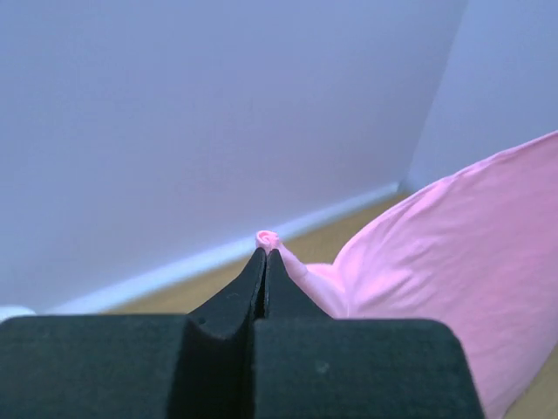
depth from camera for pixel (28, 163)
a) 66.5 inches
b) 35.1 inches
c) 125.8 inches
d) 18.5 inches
d

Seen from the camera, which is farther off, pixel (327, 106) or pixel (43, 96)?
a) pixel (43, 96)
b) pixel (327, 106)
b

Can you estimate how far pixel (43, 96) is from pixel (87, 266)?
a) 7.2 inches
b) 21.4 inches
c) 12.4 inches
c

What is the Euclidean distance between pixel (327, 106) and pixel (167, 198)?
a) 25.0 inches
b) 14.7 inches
b

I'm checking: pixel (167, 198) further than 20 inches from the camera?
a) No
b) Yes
b

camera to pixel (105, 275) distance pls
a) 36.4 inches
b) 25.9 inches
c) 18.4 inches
b

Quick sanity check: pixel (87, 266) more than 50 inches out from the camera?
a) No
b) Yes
a

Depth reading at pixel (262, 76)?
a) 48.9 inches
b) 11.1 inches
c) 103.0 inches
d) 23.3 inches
d

